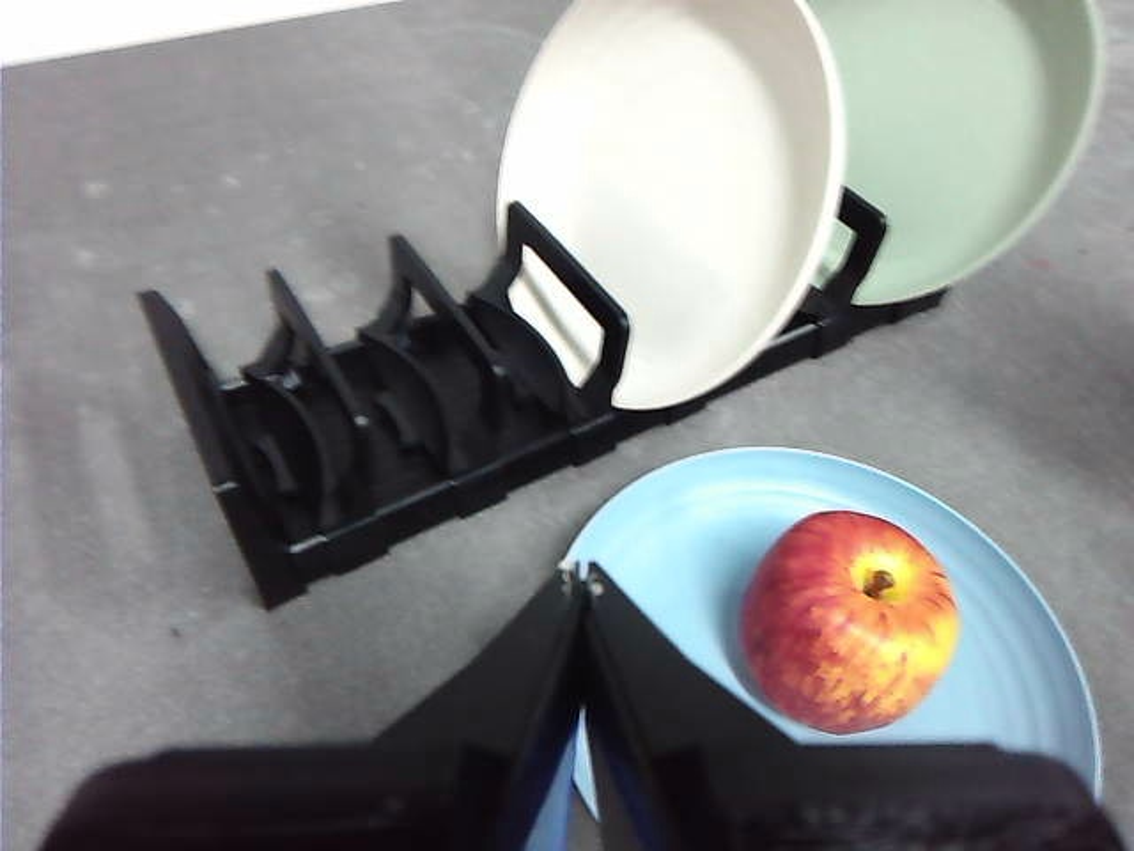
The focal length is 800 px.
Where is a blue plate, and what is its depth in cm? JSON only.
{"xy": [683, 539], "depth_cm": 35.5}
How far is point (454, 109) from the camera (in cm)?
60.1
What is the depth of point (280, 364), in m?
0.38
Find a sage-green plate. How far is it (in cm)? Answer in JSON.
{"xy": [970, 93], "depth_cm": 42.1}
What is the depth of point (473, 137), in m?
0.58
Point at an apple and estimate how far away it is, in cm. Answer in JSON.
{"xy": [847, 616], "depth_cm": 27.2}
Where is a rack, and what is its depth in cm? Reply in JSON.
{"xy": [302, 447], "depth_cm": 35.5}
